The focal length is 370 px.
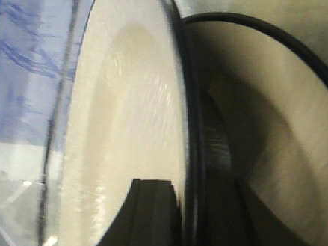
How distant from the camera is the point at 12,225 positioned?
0.440 m

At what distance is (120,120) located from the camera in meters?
0.243

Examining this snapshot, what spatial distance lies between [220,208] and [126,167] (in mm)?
128

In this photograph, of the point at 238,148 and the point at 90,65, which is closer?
the point at 238,148

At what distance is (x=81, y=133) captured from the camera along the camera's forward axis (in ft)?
0.853

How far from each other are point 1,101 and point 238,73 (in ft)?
1.567

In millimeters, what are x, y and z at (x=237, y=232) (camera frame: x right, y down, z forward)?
(18, 27, 92)

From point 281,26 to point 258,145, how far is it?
6.7 centimetres

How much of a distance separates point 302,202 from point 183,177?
7.3 cm

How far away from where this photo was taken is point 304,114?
14.8cm

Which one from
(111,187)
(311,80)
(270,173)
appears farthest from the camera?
(111,187)

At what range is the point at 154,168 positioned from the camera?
18.0 centimetres

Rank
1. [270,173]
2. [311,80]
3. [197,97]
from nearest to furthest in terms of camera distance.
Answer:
1. [197,97]
2. [311,80]
3. [270,173]

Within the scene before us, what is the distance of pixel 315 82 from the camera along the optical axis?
133 millimetres

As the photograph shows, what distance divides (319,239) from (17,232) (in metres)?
0.371

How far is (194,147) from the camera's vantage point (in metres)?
0.095

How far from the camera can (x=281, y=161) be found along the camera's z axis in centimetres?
16.0

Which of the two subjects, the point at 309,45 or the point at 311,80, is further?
the point at 309,45

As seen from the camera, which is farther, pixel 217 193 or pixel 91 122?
pixel 91 122

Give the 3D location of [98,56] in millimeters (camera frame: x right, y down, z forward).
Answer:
(-41, -42, 235)

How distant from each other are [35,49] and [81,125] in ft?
0.882

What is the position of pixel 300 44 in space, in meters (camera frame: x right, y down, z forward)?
(0.052, -0.030, 0.137)

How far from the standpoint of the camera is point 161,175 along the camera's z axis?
16.9 cm
